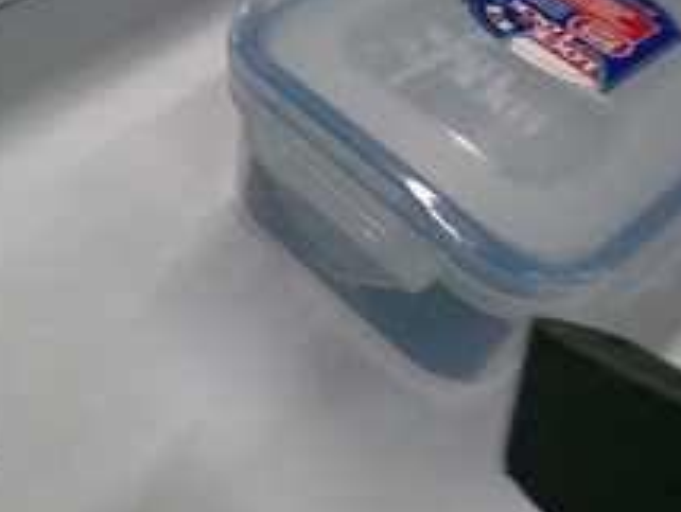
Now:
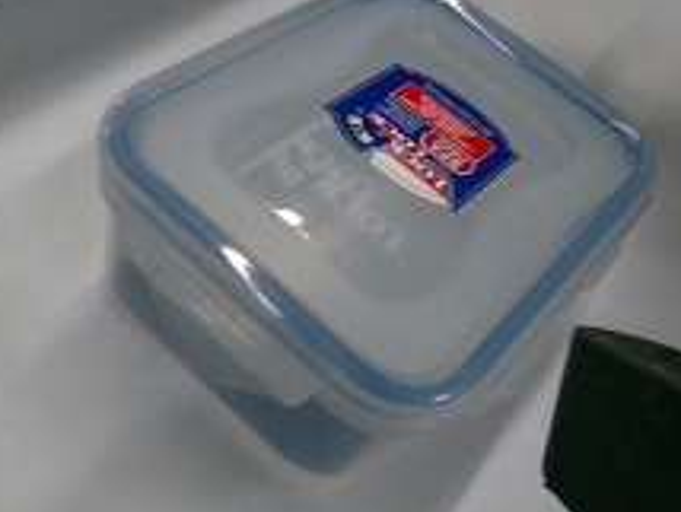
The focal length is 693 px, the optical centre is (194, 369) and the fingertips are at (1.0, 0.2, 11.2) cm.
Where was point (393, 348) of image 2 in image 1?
[532, 228]
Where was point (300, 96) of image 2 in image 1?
out of view
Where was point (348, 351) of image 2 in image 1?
[480, 230]
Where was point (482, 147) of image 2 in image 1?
[642, 28]
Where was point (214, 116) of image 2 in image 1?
[344, 12]
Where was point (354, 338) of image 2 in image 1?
[488, 219]
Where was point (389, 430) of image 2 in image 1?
[530, 313]
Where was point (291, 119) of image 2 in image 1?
[424, 11]
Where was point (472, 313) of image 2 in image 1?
[624, 193]
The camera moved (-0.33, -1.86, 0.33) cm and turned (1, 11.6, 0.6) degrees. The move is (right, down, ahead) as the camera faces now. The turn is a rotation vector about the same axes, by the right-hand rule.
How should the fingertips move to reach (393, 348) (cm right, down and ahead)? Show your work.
Same point in image 1: (532, 228)
Lens distortion: small
With the camera's turn undone = (532, 228) rotated by (-1, -11.6, -0.6) degrees = (370, 248)
Shift in y = 248 − 348 = -100 px
Pixels from centre = 248 − 369 = -121 px
Depth = (focal length × move down − pixels from centre × move ahead) / shift = (693 × (-1.86) − (-121) × 0.33) / (-100) = (-1288.98 − (-39.93)) / (-100) = -1249.05 / (-100) = 12.5 cm
Right of the camera = (x − centre x) × depth / focal length = (393 − 194) × 12.5 / 693 = 3.6 cm
Down from the camera = (y − centre y) × depth / focal length = (348 − 369) × 12.5 / 693 = -0.4 cm
Offset = (right, down, depth) − fingertips = (3.6, -0.4, 12.5) − (1.0, 0.2, 11.2) = (2.6, -0.6, 1.3) cm
Between the fingers? maybe
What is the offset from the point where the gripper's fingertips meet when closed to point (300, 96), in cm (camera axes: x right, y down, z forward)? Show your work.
Same point in image 1: out of view, so can't triangulate
Depth by eye ≈ 14.9 cm
Right of the camera = (x − centre x) × depth / focal length = (300 − 194) × 14.9 / 693 = 2.3 cm
Down from the camera = (y − centre y) × depth / focal length = (96 − 369) × 14.9 / 693 = -5.9 cm
Offset = (right, down, depth) − fingertips = (2.3, -5.9, 14.9) − (1.0, 0.2, 11.2) = (1.3, -6.1, 3.7) cm
Between the fingers? no
